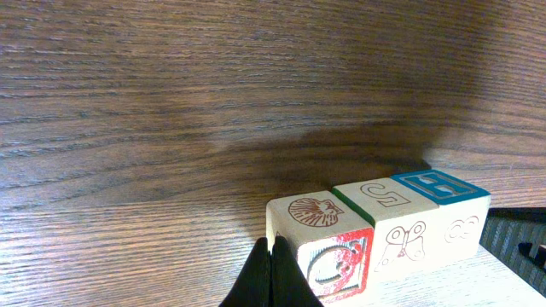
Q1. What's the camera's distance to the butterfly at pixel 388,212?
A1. 10.0cm

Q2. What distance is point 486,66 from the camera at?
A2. 13.3cm

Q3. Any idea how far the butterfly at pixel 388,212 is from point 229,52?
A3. 7.9cm

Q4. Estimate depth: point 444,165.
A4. 14.4cm

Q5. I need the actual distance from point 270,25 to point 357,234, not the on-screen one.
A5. 7.7cm

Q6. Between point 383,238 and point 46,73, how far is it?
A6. 11.8cm

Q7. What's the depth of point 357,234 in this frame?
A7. 9.3cm

